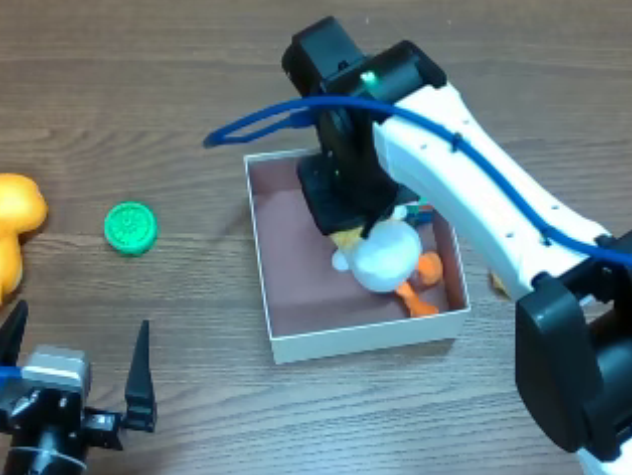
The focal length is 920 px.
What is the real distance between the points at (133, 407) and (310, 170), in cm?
25.9
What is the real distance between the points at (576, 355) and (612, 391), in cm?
4.7
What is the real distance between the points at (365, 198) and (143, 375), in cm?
23.6
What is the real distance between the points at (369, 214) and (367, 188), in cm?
5.2
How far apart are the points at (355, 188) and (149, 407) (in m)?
0.244
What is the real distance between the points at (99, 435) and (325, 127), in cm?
28.9
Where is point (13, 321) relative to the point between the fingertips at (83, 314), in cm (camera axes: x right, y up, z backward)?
-4.8, -0.4, 2.5
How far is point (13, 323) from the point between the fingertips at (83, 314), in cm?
5.5
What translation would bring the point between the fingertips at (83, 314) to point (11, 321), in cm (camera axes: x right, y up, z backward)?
-5.0, -0.4, 2.5
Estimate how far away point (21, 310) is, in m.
0.737
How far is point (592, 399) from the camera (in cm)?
54.5
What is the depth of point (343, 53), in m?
0.714
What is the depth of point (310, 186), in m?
0.813
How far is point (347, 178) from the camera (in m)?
0.770
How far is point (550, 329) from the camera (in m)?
0.513
